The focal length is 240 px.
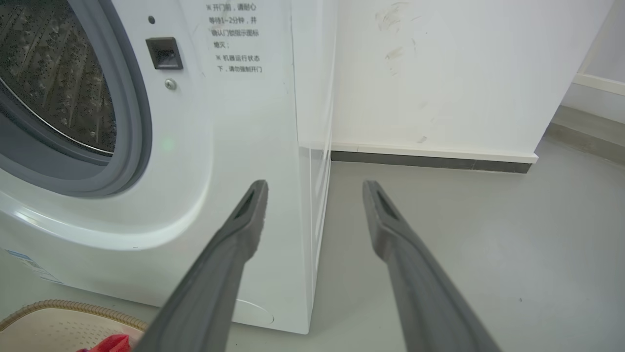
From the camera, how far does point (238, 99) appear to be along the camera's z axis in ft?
0.55

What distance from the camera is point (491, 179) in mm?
789

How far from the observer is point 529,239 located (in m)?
0.60

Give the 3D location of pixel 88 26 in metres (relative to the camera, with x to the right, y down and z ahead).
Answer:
(-0.162, -0.107, 0.166)

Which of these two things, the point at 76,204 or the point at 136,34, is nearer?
the point at 136,34

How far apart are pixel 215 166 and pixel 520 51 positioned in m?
0.81

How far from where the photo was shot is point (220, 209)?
24.2 cm

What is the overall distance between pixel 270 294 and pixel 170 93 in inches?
11.40

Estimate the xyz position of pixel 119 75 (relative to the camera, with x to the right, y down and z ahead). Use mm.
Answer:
(-153, -79, 187)

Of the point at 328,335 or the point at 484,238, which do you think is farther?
the point at 484,238

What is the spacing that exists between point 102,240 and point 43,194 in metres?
0.10

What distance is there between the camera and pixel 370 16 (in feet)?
2.07

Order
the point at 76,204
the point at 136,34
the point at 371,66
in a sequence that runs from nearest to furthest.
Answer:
1. the point at 136,34
2. the point at 76,204
3. the point at 371,66

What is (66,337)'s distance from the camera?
1.246 ft

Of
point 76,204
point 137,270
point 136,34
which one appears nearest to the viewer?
point 136,34

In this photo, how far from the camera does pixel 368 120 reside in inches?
31.36

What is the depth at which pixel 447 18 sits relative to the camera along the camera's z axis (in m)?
0.60

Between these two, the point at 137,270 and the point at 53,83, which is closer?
the point at 137,270

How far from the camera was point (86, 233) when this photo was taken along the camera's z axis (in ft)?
1.13

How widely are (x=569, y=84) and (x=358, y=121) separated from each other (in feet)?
1.93

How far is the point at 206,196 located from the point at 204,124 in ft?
0.24

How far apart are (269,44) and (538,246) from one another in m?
0.79

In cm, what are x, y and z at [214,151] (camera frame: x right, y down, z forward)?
(-7.9, -1.8, 19.8)
